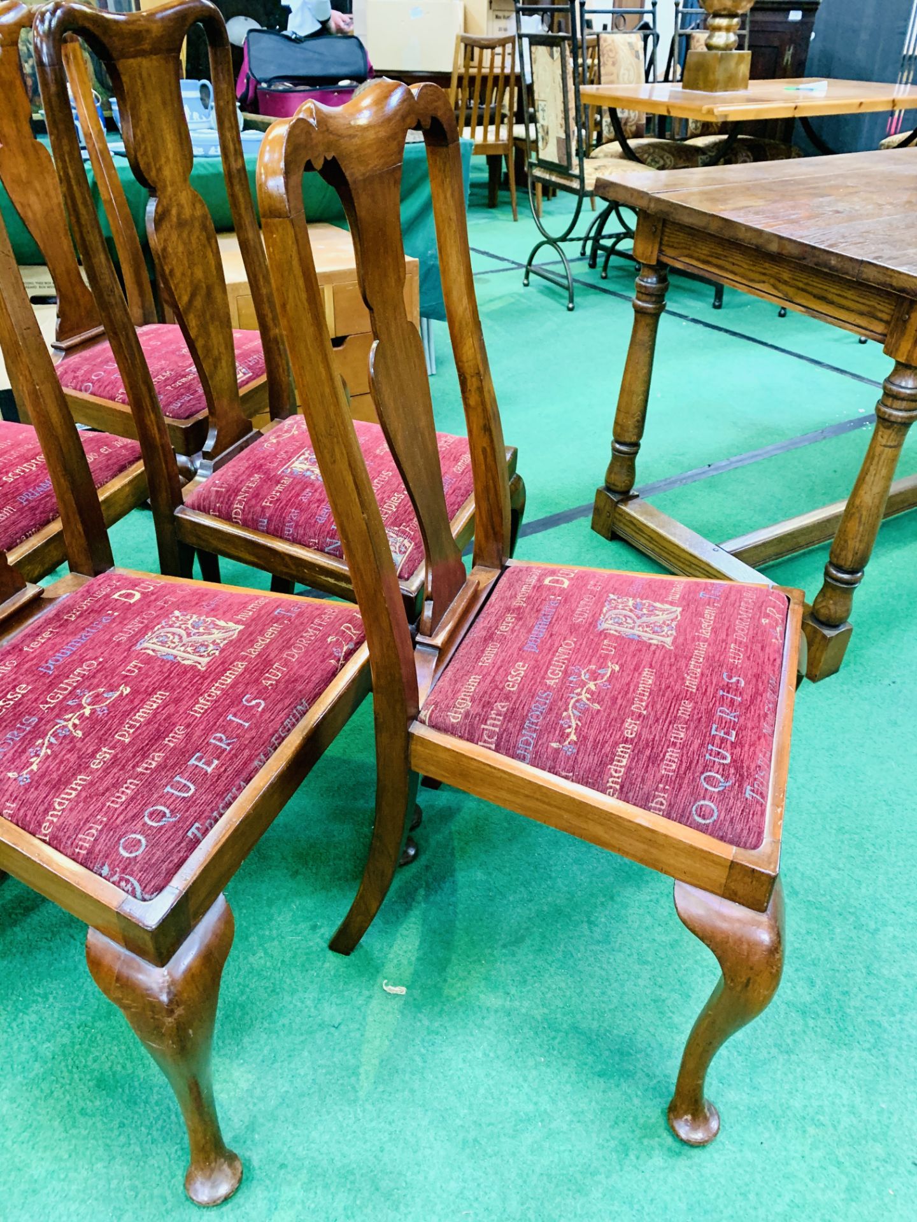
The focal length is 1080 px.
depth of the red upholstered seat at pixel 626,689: 1.33 m
